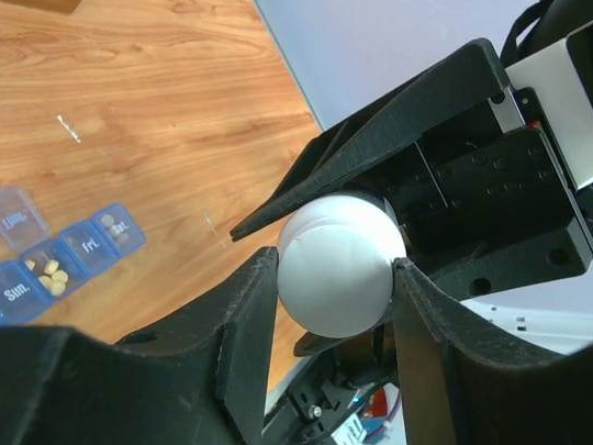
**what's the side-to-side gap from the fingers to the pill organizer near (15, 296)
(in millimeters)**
It comes to 199 mm to the left.

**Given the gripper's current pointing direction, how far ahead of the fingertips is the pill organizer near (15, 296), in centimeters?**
4.2 cm more.

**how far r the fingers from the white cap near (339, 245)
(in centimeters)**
About 1.3 cm from the white cap near (339, 245).

